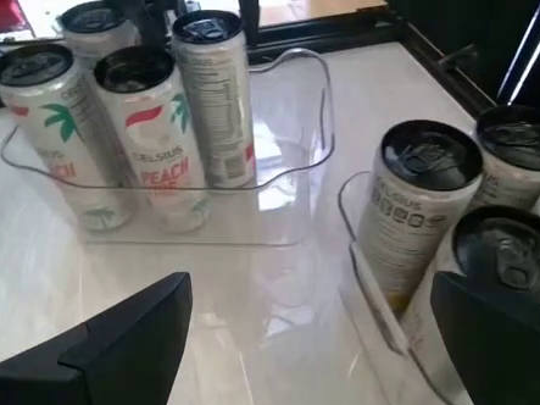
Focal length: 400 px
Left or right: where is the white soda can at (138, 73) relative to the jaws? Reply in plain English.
To line up with the white soda can at (138, 73), the gripper must shift left.
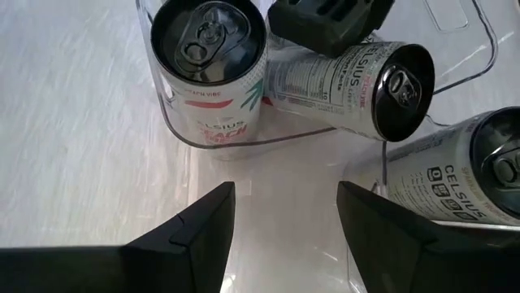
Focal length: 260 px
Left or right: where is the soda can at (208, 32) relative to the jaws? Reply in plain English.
To line up with the soda can at (208, 32), the gripper must shift left.
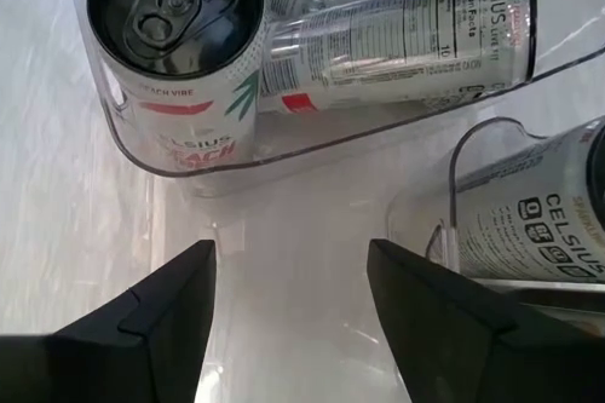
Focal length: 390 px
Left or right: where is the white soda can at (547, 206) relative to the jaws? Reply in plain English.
To line up with the white soda can at (547, 206), the gripper must shift right.
